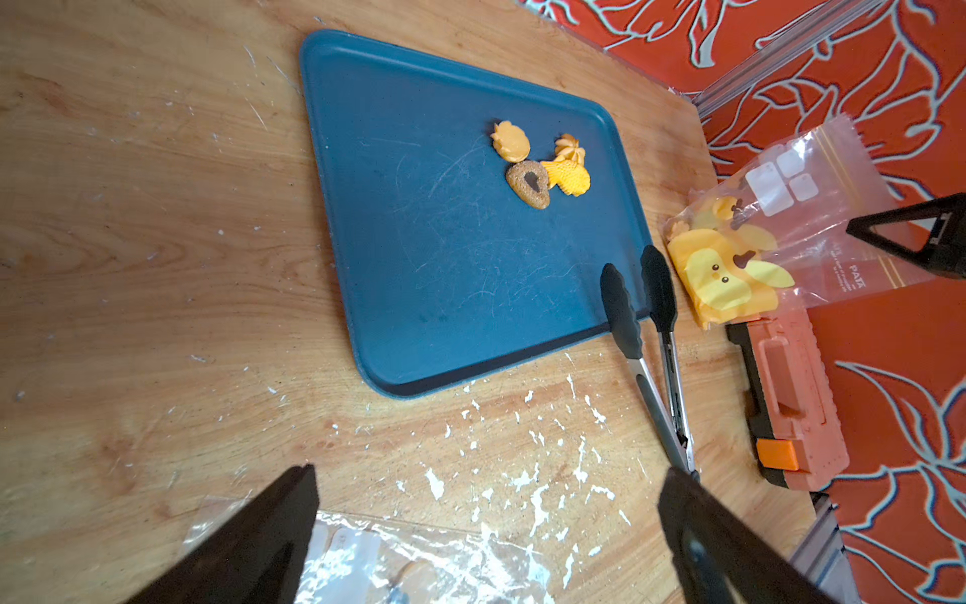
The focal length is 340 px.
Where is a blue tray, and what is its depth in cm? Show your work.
Location: (471, 273)
Edge pixels: (457, 63), (514, 364)
Apparent size = √((514 - 457)² + (364 - 63)²) = 306 px
Actual size ≈ 27.4 cm
Depth = focal length × actual size / apparent size = 340 × 27.4 / 306 = 30.4 cm
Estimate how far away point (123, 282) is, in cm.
17.5
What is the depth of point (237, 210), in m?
0.210
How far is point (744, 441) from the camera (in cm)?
47.2
